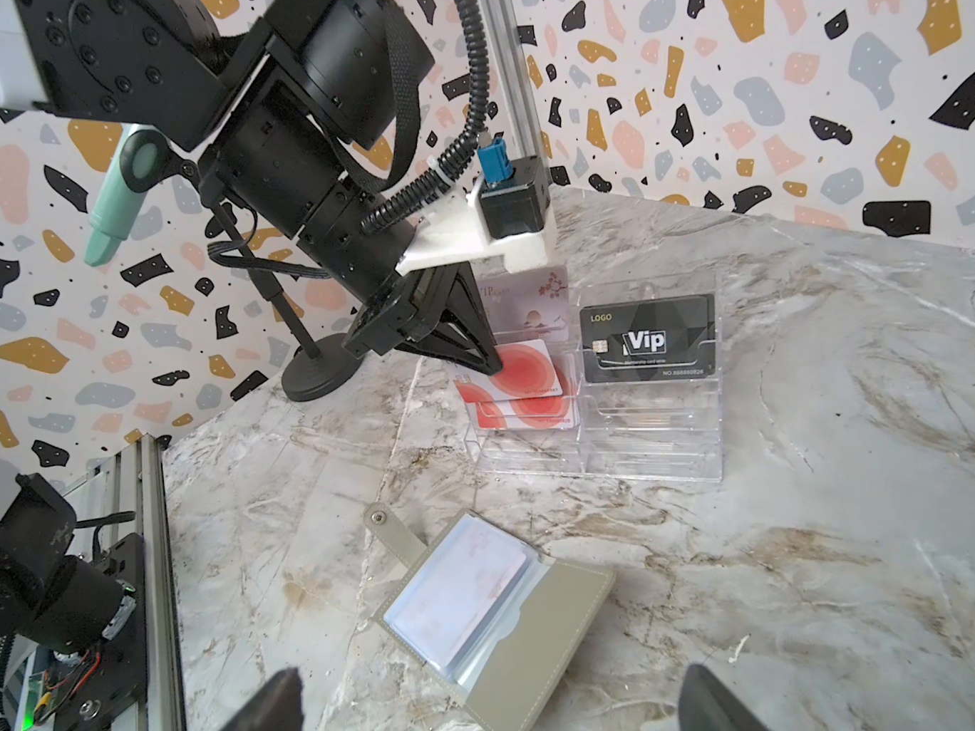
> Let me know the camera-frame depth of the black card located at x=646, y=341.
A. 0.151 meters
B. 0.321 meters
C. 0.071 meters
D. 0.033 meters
B
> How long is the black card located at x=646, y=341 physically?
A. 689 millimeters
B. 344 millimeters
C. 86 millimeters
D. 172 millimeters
C
